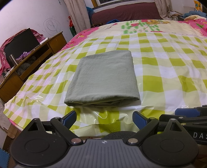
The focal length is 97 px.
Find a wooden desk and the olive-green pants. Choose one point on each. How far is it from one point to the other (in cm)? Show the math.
Wooden desk: at (38, 51), depth ≈ 112.2 cm
Olive-green pants: at (103, 79), depth ≈ 25.7 cm
Offset across the image ≈ 110.4 cm
Depth offset = 112.2 - 25.7 = 86.5 cm
Total distance = √(offset across the image² + depth offset²) = √(110.4² + 86.5²) = 140.3 cm
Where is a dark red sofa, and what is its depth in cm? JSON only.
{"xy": [129, 13], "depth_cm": 152.6}
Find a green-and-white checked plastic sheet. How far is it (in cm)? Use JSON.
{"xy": [168, 77], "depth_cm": 22.4}
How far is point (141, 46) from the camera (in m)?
0.400
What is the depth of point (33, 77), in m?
0.557
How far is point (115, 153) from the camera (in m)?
0.047
